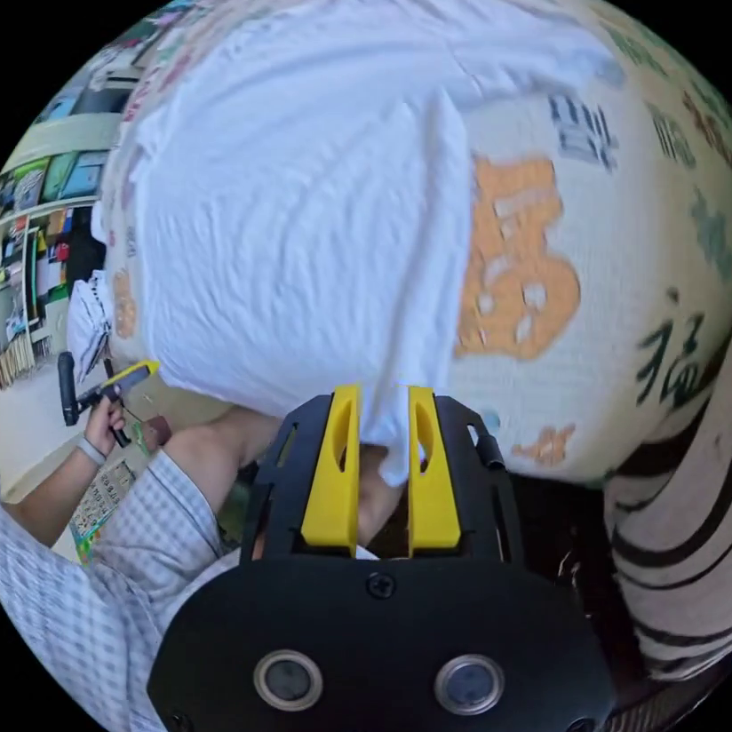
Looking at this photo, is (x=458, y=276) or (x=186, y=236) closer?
(x=458, y=276)

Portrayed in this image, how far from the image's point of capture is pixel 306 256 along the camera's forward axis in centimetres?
26.0

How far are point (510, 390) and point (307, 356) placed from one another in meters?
0.23

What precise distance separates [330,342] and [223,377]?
235 mm

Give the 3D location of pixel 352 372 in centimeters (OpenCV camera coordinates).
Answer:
(-1.6, 0.7, 28.1)

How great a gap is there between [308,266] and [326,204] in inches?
2.73

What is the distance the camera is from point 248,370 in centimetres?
35.2

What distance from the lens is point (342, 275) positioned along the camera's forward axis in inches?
9.90

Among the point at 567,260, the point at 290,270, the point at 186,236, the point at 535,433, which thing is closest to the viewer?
the point at 567,260

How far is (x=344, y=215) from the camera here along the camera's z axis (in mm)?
231

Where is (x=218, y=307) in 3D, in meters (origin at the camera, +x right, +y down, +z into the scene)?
(-0.221, -0.090, 0.339)

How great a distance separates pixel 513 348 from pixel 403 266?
12.7cm

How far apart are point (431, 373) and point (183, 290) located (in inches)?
16.78

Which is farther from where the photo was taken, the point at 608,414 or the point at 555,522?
the point at 555,522

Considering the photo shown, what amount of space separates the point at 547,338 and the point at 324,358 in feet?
0.77

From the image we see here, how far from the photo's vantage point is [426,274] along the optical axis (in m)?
0.22

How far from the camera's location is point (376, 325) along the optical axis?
0.25 metres

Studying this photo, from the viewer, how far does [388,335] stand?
251mm

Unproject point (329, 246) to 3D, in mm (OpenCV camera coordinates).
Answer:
(-40, -124, 247)

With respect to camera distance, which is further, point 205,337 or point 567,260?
point 205,337

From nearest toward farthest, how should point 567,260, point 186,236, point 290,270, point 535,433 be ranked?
point 567,260 < point 535,433 < point 290,270 < point 186,236

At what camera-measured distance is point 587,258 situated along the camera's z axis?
157mm

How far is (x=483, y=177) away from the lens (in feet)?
0.57
